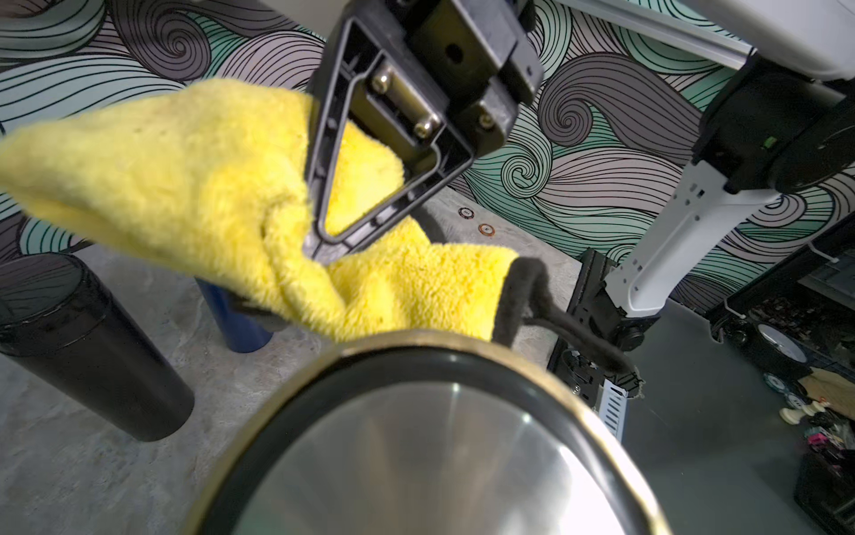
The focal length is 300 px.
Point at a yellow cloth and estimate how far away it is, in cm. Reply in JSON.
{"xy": [170, 177], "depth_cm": 8.1}
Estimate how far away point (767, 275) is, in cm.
60.7
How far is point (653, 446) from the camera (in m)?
0.461
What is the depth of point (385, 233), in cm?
11.2
